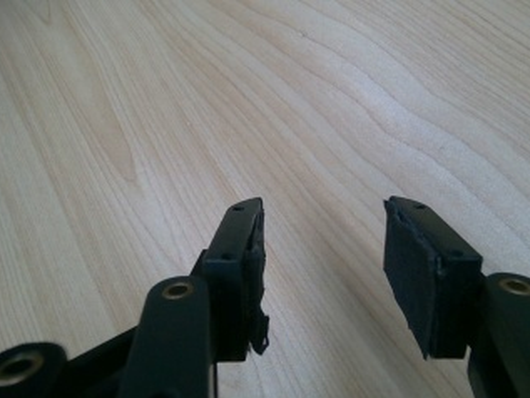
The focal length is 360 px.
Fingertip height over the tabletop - 3.8 cm
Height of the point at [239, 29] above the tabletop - 0.0 cm
